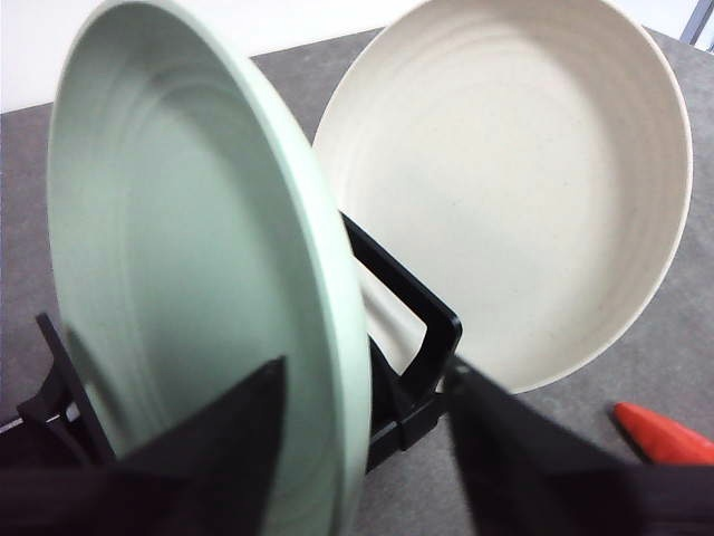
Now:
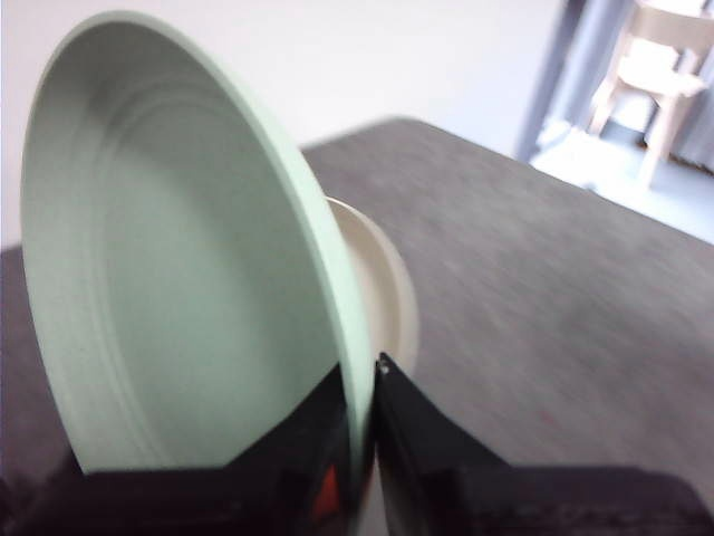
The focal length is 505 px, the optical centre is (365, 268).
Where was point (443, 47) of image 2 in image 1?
out of view
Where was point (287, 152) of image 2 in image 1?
moved
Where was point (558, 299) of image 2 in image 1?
out of view
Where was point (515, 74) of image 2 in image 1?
out of view
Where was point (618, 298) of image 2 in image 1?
out of view
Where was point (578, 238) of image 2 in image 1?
out of view
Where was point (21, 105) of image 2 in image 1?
out of view
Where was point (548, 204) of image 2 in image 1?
out of view
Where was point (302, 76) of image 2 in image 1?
out of view
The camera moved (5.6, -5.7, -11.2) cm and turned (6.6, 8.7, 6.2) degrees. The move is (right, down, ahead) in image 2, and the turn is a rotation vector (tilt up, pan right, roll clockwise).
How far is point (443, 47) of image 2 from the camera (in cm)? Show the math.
Same point in image 1: out of view, so can't triangulate
Depth by eye ≈ 101.0 cm
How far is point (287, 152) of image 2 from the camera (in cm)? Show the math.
Same point in image 1: it moved, so can't triangulate
Depth by eye ≈ 10.3 cm
